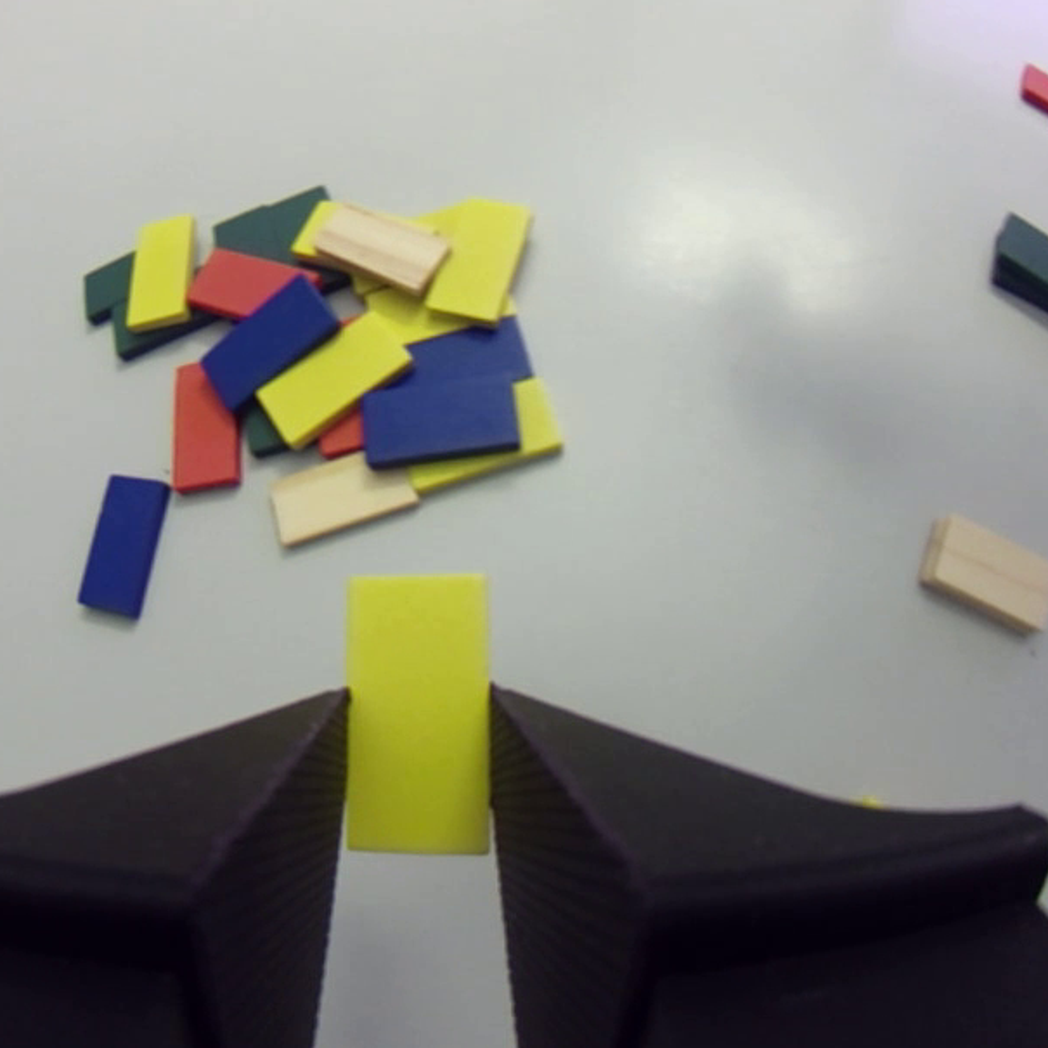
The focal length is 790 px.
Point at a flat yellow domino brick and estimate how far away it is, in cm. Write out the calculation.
Location: (418, 645)
Opposite edges: (417, 852), (419, 575)
Size in the image = sqrt((419 - 417)^2 + (852 - 575)^2) = 277 px
Actual size: about 5.0 cm
Depth = focal length * actual size / size in the image = 790 * 5.0 / 277 = 14.3 cm
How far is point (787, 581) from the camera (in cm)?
18.8
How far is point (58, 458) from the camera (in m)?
0.248
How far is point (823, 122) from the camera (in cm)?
22.5
